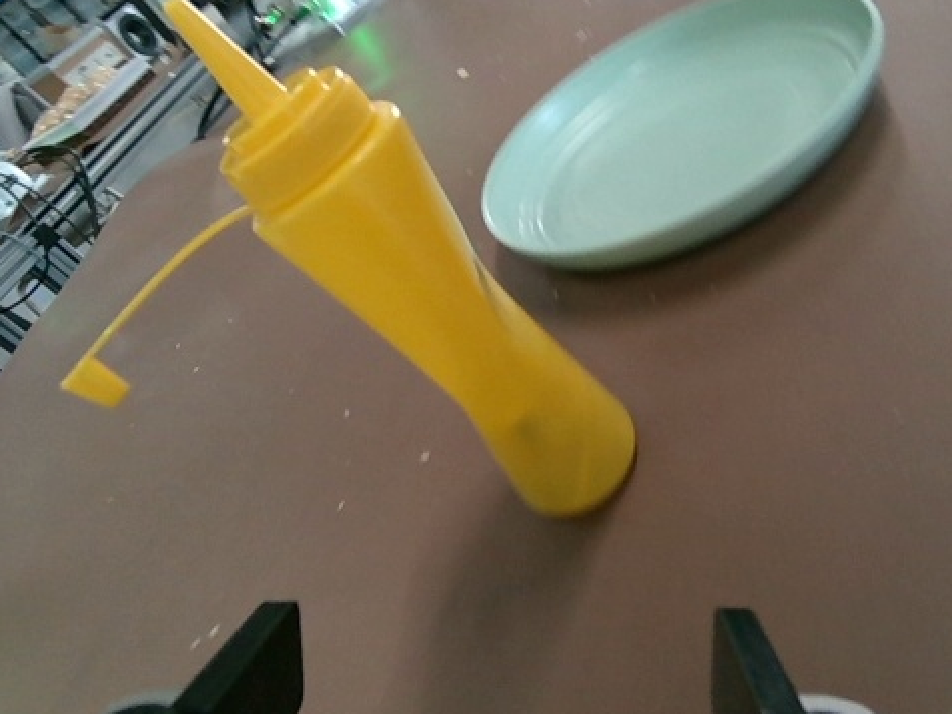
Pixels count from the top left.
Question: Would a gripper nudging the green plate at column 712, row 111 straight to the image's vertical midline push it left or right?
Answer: left

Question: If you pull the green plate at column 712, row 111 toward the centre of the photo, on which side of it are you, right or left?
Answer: left

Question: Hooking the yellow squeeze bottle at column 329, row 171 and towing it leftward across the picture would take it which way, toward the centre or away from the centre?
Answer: away from the centre

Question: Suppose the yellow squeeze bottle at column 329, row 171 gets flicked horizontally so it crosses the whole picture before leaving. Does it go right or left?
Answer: right

